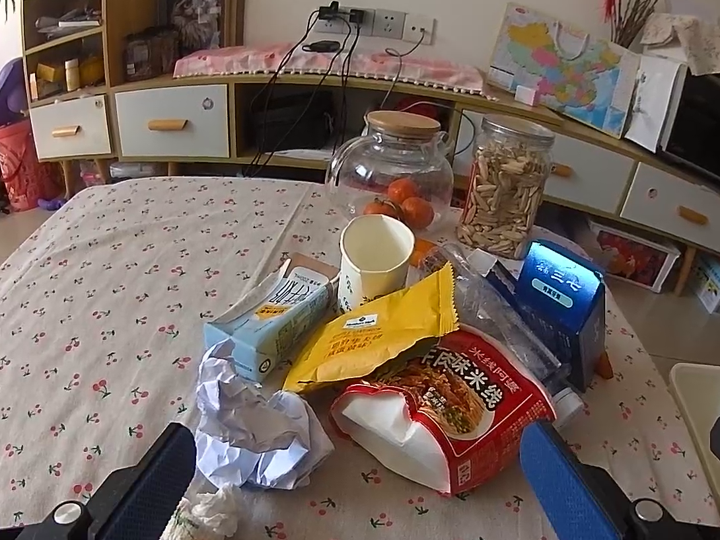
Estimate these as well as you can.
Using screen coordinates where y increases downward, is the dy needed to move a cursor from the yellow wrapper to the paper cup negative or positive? negative
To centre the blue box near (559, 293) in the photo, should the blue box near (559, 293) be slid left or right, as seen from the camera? left
